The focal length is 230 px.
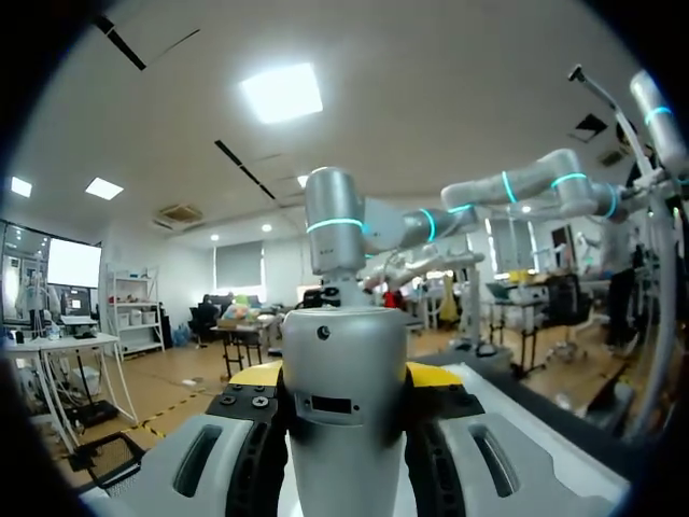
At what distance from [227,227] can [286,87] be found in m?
3.507

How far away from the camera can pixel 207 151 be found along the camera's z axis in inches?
77.76

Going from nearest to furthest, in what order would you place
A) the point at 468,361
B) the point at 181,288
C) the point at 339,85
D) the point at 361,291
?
1. the point at 361,291
2. the point at 468,361
3. the point at 339,85
4. the point at 181,288

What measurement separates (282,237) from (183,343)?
3.435m

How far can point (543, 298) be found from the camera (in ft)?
5.176

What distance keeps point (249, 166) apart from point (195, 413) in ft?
9.221

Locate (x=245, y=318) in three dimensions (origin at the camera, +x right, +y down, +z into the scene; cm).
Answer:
(-101.5, 51.0, 203.3)

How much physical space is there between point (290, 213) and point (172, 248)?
307.1 centimetres

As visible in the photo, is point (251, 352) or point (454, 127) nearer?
point (454, 127)

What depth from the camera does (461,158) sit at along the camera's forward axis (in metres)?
2.685

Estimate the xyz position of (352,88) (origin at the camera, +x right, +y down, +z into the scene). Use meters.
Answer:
(0.024, -1.537, 1.541)

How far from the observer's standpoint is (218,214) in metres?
3.736

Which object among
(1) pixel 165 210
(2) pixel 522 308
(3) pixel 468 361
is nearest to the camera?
(3) pixel 468 361

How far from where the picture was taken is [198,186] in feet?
8.641

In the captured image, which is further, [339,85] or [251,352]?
[251,352]

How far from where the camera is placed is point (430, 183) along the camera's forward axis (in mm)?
3467

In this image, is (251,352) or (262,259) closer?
(251,352)

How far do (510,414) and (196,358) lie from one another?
13.987 ft

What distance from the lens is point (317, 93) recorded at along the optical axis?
4.882ft

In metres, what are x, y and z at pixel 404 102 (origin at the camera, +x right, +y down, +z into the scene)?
(0.518, -1.557, 1.724)

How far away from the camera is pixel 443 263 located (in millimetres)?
1609

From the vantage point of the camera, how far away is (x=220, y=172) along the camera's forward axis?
2471 millimetres

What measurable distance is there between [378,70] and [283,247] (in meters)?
4.243
